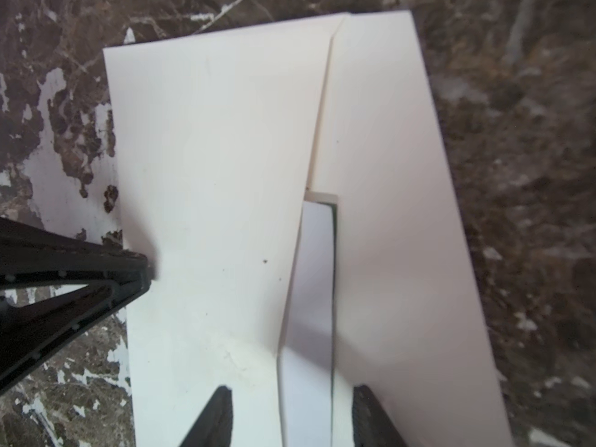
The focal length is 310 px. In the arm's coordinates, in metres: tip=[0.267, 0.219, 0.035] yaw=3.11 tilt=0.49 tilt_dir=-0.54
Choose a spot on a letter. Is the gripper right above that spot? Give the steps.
Letter: pixel (317, 285)
Where the gripper would land: (313, 331)
Gap right in the picture ≈ 0.001 m
Gap up in the picture ≈ 0.018 m
Picture right, in the arm's axes = (cos(yaw), sin(yaw)) = (cos(3.11), sin(3.11)) = (-1.000, 0.032)
Picture up, in the arm's axes = (-sin(yaw), cos(yaw)) = (-0.032, -1.000)
Move = gap right × picture right + gap up × picture up = 0.001 × (-1.000, 0.032) + 0.018 × (-0.032, -1.000) = (-0.002, -0.018) m
Goal = tip + move = (0.267, 0.219) + (-0.002, -0.018) = (0.265, 0.201) m
Distance to move = √((-0.002)² + (-0.018)²) = 0.018 m
Lined up (within 0.02 m)? 0.018 < 0.02, so yes
